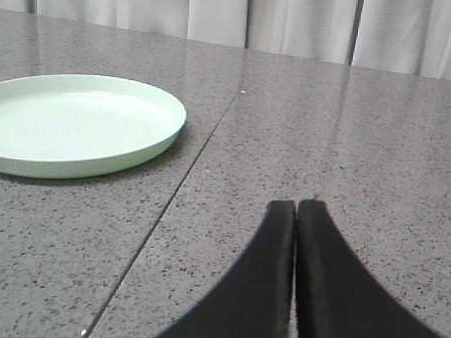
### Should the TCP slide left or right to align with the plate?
Left.

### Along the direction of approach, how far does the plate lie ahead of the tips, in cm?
29.7 centimeters.

